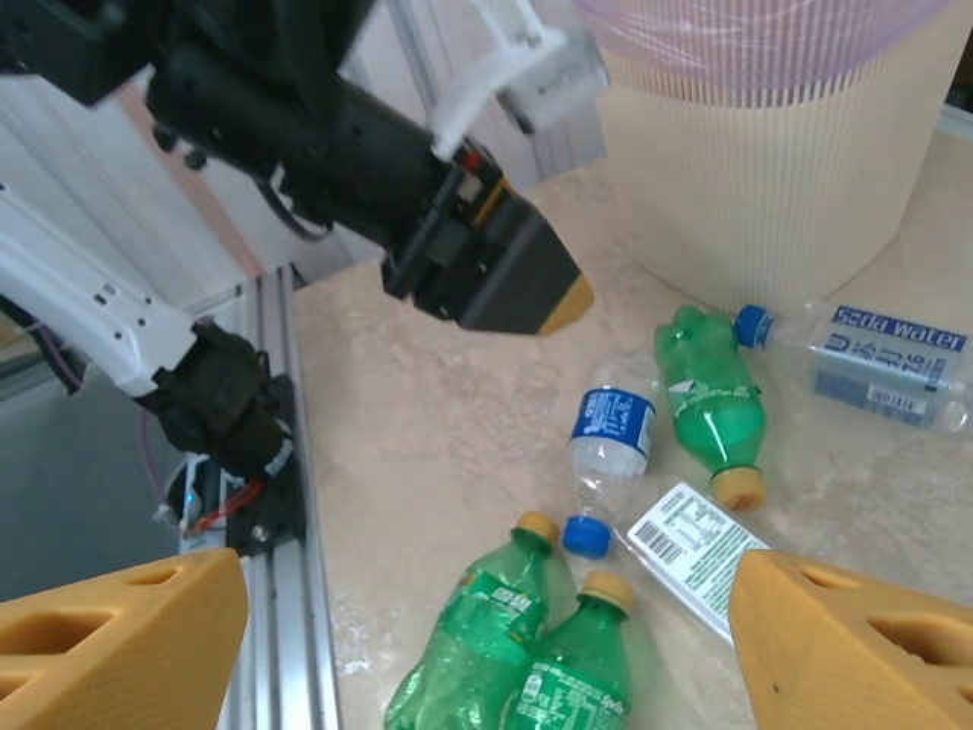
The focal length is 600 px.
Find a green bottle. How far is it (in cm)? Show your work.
Position in the image: (710, 391)
Edge pixels: (674, 420), (757, 395)
Size in pixels = √((757 − 674)² + (420 − 395)²) = 87 px
Real size ≈ 5.7 cm
Distance from the camera = focal length × real size / size in pixels = 600 × 5.7 / 87 = 39.3 cm
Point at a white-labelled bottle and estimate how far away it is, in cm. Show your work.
Position in the image: (903, 371)
Edge pixels: (845, 402), (868, 311)
Size in pixels = √((868 − 845)² + (402 − 311)²) = 94 px
Real size ≈ 6.5 cm
Distance from the camera = focal length × real size / size in pixels = 600 × 6.5 / 94 = 41.5 cm
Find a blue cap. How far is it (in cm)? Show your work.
Position in the image: (586, 539)
Edge pixels: (564, 531), (610, 543)
Size in pixels = √((610 − 564)² + (543 − 531)²) = 48 px
Real size ≈ 3.0 cm
Distance from the camera = focal length × real size / size in pixels = 600 × 3.0 / 48 = 37.5 cm
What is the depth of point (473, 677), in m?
0.344
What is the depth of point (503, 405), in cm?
52.9
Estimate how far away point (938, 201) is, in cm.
54.0
